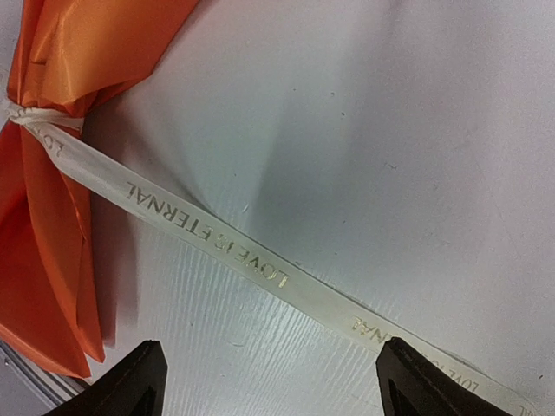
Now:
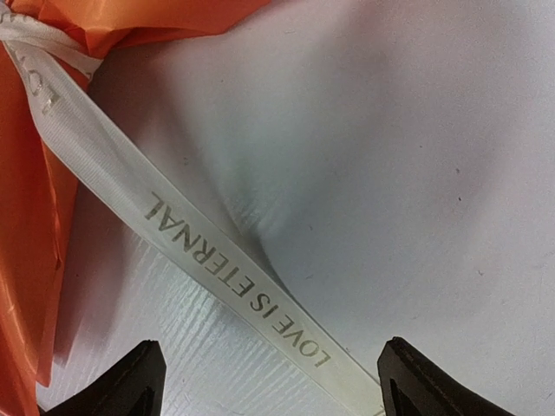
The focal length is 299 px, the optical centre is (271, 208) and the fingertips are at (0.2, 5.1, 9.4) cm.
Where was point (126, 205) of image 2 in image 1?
[114, 194]
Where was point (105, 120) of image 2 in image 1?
[92, 150]
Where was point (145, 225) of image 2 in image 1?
[128, 203]
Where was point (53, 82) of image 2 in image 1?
[58, 138]
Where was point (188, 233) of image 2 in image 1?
[156, 201]
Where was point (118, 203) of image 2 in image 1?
[109, 191]
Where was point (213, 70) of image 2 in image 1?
[152, 99]
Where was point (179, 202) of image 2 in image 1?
[145, 184]
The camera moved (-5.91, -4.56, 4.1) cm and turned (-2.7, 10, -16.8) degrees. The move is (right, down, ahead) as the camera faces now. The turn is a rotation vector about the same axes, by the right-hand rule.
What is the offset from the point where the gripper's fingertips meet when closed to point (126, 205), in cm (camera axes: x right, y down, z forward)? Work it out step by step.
Match in image 1: (114, 194)
Lens distortion: too large to triangulate
Depth ≈ 10.5 cm
Right of the camera ≈ -5.5 cm
Down from the camera ≈ -0.1 cm
From the fingertips = (right, down, depth) − fingertips = (-5.5, -0.1, 10.5) − (0.2, 5.1, 9.4) = (-5.7, -5.2, 1.1) cm
If I closed now, would that point be between the fingertips? no
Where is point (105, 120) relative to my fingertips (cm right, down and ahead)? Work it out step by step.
Match in image 1: (92, 150)
Lens distortion: too large to triangulate
Depth ≈ 9.1 cm
Right of the camera ≈ -5.8 cm
Down from the camera ≈ -3.1 cm
From the fingertips = (right, down, depth) − fingertips = (-5.8, -3.1, 9.1) − (0.2, 5.1, 9.4) = (-6.0, -8.2, -0.3) cm
If I closed now, would that point be between the fingertips? no
